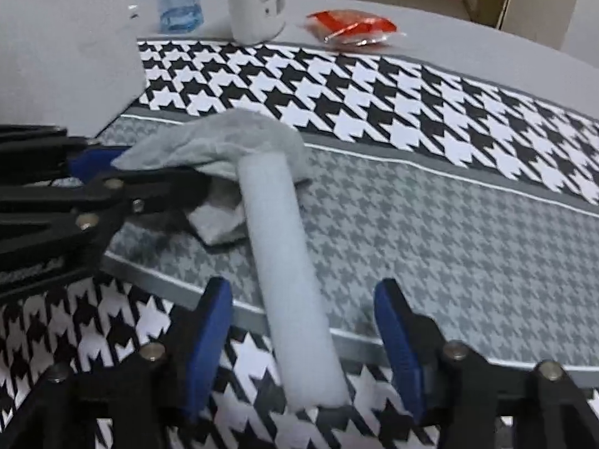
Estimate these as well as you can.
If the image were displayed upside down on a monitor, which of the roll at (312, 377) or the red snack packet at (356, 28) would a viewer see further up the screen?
the roll

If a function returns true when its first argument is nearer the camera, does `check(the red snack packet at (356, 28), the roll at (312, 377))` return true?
no

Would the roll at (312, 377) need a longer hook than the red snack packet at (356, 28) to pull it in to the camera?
no

